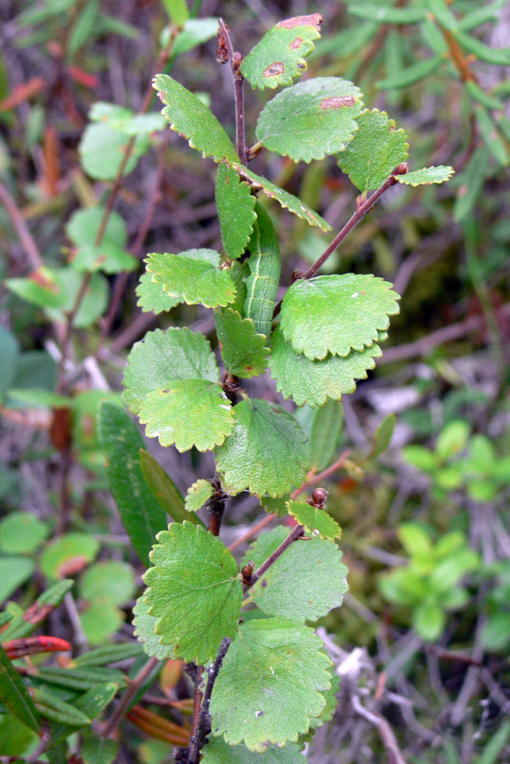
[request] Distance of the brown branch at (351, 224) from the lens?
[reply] 16.8 cm.
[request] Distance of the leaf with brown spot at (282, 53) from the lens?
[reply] 16.7 cm.
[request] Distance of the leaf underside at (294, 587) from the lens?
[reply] 17.5 cm.
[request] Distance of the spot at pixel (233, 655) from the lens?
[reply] 16.5 cm.
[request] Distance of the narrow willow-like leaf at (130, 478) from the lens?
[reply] 21.1 cm.
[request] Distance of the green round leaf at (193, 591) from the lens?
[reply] 15.8 cm.
